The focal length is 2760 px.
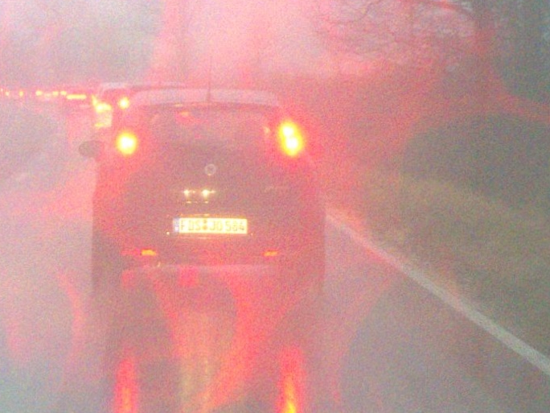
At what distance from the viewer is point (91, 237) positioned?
60.7ft

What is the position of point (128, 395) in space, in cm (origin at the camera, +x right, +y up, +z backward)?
(-98, -126, -1852)

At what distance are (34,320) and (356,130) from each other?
2.52 meters

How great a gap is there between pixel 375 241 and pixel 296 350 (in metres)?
0.90

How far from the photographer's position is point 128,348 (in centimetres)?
1855

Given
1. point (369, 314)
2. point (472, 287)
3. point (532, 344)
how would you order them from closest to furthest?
point (532, 344)
point (369, 314)
point (472, 287)

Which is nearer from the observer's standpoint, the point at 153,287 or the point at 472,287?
the point at 153,287

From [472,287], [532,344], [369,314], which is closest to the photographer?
[532,344]

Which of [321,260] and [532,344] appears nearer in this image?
[532,344]

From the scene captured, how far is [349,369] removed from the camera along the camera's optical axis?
18592 millimetres

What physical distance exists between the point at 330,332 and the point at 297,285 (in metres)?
0.39

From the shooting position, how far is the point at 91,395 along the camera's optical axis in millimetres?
18522

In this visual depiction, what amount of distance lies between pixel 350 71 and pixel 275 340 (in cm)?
186

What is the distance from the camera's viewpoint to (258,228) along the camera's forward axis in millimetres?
18525

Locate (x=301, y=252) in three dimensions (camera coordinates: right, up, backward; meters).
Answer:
(0.18, -0.30, -18.59)

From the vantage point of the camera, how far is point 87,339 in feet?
59.5

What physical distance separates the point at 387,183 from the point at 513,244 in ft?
14.6

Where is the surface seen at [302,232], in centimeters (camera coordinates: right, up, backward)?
(19, -17, -1858)

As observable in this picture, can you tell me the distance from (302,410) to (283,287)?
833mm

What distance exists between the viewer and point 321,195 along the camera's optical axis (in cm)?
1856

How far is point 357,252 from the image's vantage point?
60.8 ft

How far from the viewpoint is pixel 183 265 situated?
18.5 metres
